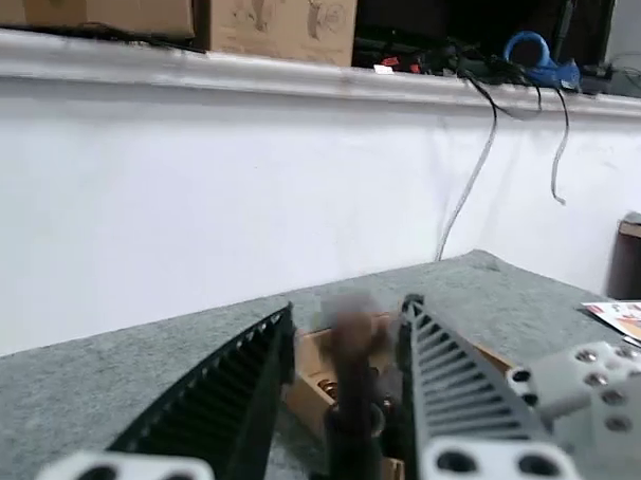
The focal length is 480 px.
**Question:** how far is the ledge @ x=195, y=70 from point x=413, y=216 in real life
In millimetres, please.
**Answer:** 373 millimetres

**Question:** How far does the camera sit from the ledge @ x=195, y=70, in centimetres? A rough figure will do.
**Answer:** 43 centimetres

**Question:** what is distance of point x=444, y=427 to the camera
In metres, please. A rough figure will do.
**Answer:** 0.08 metres

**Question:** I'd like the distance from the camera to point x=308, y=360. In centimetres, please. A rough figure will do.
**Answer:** 40 centimetres

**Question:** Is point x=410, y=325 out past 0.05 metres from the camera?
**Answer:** yes

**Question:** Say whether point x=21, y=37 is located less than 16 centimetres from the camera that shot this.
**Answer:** no

